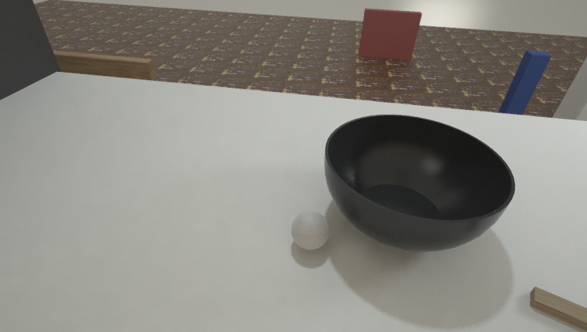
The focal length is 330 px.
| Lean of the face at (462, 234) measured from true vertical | 5 degrees |
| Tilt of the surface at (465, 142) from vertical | 2 degrees |
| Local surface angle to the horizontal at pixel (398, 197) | 0 degrees |
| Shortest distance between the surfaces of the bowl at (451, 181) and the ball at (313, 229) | 0.018 m |
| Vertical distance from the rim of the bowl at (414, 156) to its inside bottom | 0.085 m |
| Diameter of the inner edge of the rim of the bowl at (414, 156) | 0.194 m |
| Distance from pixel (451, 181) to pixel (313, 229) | 0.211 m |
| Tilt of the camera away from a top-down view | 53 degrees |
